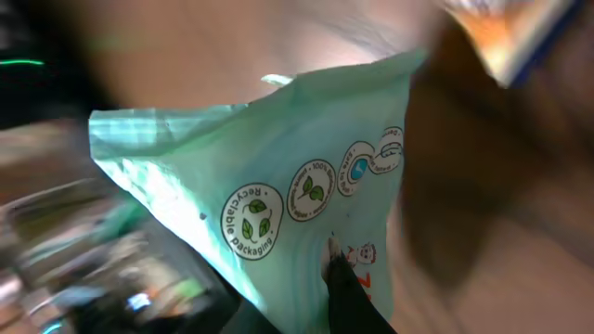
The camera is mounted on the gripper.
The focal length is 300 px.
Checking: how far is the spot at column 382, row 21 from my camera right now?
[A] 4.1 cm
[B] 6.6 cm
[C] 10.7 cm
[C]
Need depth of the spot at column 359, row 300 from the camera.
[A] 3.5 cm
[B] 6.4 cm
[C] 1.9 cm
[B]
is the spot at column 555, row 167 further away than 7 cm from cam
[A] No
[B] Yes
[B]
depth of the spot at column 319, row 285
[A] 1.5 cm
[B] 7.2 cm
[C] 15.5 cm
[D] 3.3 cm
[B]
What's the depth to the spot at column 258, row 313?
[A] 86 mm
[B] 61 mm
[B]
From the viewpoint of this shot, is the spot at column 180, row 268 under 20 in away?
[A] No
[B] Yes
[B]
